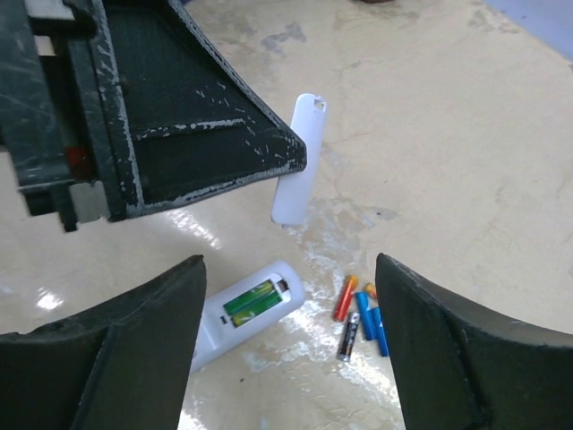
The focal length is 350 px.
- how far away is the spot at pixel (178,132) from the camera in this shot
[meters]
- Looking through the camera, the spot at pixel (178,132) is about 0.111 m away.
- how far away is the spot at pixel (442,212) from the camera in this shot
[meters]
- Looking through the camera, the spot at pixel (442,212) is about 0.372 m away.
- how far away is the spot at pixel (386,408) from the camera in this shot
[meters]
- Looking through the camera, the spot at pixel (386,408) is about 0.301 m away.
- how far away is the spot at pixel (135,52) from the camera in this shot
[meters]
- Looking through the camera, the spot at pixel (135,52) is about 0.104 m away.
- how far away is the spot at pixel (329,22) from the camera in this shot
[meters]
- Looking through the camera, the spot at pixel (329,22) is about 0.435 m away.
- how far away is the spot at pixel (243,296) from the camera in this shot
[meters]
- Looking through the camera, the spot at pixel (243,296) is about 0.292 m away.
